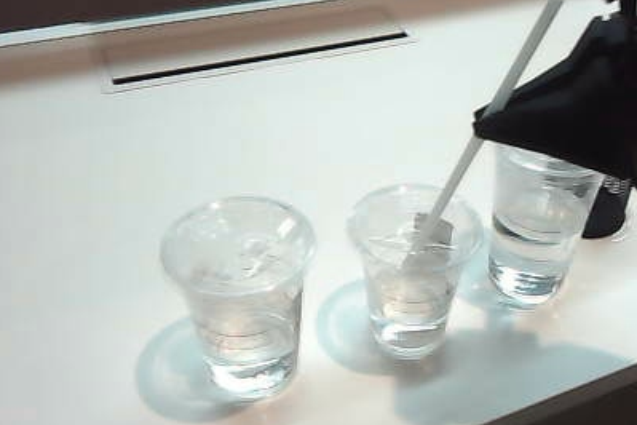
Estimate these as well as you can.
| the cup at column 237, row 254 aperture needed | 8 cm |
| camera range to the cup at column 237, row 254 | 46 cm |
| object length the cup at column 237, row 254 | 14 cm |
